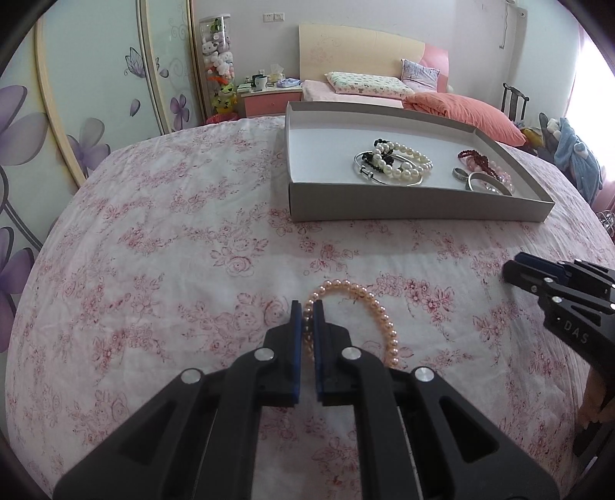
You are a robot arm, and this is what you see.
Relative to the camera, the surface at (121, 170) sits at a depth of twenty-five centimetres.
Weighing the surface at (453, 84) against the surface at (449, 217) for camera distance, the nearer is the surface at (449, 217).
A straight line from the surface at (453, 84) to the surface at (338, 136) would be two hundred seventy centimetres long.
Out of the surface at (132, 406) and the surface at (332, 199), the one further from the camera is the surface at (332, 199).
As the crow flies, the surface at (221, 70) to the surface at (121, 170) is one hundred seventy-seven centimetres.
